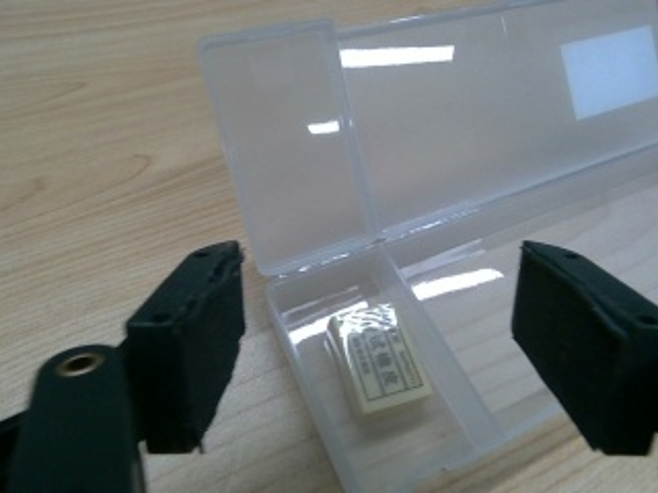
(1) Work out how far the eraser located at (x=377, y=364) is from the camera's viewpoint. Answer in a sentence.
Solution: I'd say 139 mm.
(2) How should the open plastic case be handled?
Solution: Hold it by its base and avoid bending the lids back, since the hinges could crack.
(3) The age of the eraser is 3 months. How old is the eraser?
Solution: 3 months
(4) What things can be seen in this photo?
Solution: A wrapped eraser, an open clear plastic case, a wood-grain tabletop and black gripper fingers are in view.
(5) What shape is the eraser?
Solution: It is a small rectangular block.
